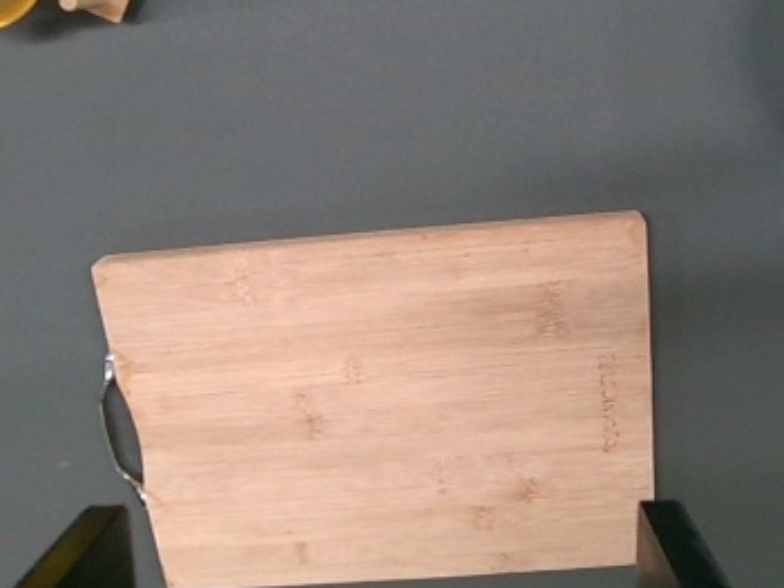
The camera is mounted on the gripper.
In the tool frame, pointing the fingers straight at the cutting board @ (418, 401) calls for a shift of 0.5 cm left and 7.7 cm down.
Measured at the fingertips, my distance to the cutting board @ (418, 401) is 37.9 cm.
